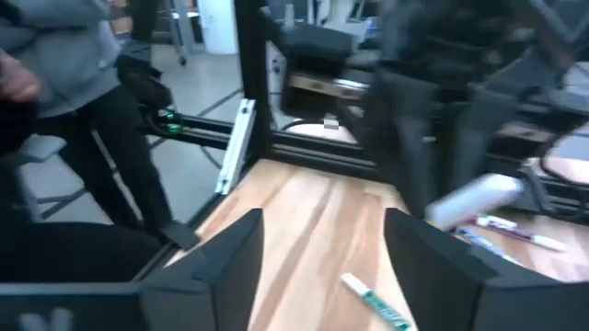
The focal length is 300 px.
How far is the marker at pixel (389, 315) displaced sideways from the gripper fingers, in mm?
right by 81
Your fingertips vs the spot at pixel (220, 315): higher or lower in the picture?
higher
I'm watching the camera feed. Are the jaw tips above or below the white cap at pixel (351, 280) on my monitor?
above
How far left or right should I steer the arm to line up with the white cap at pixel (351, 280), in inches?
right by 1.9
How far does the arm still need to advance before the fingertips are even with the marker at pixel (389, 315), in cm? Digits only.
12.4
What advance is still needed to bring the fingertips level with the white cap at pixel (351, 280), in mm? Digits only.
162
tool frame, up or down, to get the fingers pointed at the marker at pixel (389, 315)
down
